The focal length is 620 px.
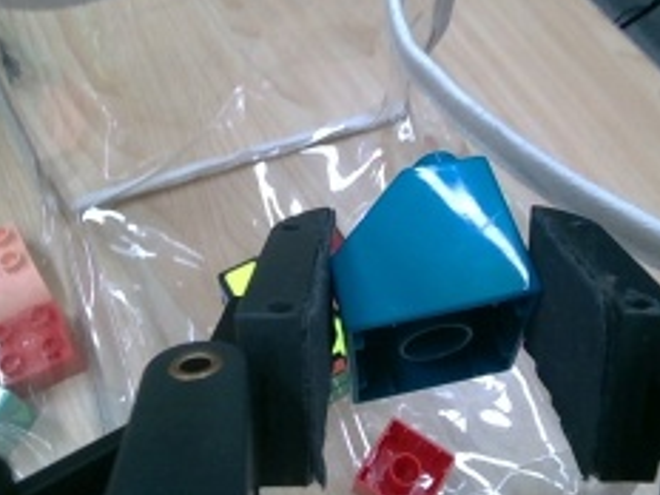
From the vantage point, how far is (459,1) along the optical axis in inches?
17.23

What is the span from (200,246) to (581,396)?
0.905 ft

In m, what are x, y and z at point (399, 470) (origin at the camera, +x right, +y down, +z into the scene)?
(0.030, 0.093, 0.264)

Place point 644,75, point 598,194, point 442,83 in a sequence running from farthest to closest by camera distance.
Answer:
point 644,75, point 442,83, point 598,194

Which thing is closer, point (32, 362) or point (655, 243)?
point (655, 243)

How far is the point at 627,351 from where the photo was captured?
68 mm

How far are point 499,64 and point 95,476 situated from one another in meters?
0.398

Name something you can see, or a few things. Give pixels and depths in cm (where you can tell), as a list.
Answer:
- colour cube (240, 283)
- blue roof-shaped brick (433, 280): 8.5 cm

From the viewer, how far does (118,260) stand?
0.327 metres

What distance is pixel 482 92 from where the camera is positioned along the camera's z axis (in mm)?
394

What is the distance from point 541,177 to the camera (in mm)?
104

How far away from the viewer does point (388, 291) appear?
0.085 meters

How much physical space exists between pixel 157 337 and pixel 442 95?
21.8cm

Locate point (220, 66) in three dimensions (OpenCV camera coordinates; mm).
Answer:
(-69, -116, 396)

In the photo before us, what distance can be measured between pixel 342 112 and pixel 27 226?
0.611ft

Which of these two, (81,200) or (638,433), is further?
(81,200)

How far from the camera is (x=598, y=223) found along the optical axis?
0.312ft

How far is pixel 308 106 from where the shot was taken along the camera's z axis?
1.255ft
